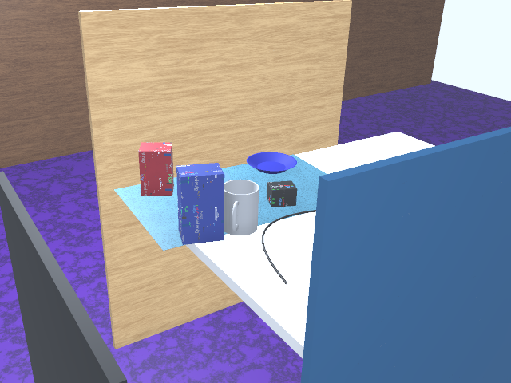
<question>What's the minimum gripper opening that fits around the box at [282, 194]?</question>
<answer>7 centimeters.</answer>
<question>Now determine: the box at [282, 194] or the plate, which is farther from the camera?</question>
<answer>The plate.</answer>
